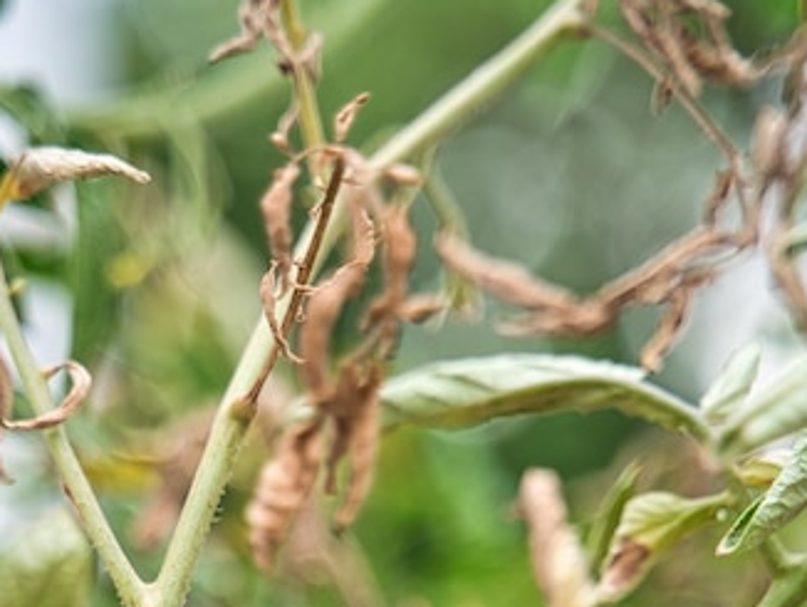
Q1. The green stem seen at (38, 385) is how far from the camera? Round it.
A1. The green stem seen at (38, 385) sits about 0.48 metres away.

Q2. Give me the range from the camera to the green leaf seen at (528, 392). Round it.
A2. I'd estimate 0.51 metres.

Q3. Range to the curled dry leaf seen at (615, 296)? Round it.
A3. About 0.55 metres.

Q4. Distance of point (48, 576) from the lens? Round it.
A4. Depth: 0.57 metres.

